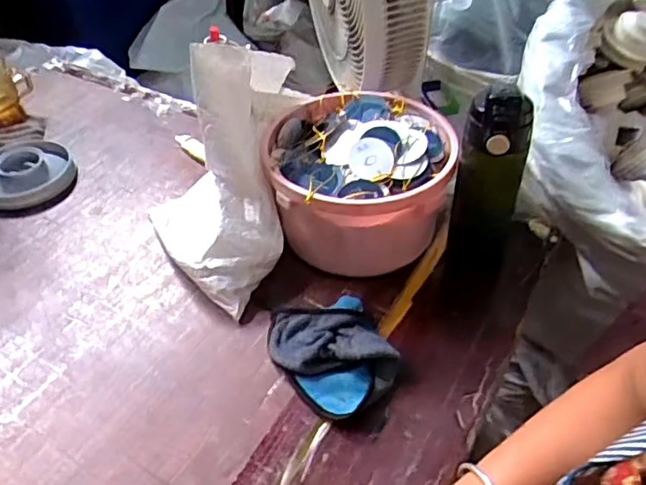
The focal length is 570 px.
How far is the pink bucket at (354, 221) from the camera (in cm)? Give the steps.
Endpoints: (262, 164), (458, 164)
Real span ≈ 24.0 cm
Apparent span = 458 - 262 = 196 px
Distance = focal length * real span / apparent span = 570 * 24.0 / 196 = 69.8 cm
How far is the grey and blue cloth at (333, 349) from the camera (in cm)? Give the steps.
Endpoints: (282, 307), (358, 412)
Real span ≈ 13.4 cm
Apparent span = sqrt((358 - 282)^2 + (412 - 307)^2) = 130 px
Distance = focal length * real span / apparent span = 570 * 13.4 / 130 = 58.8 cm
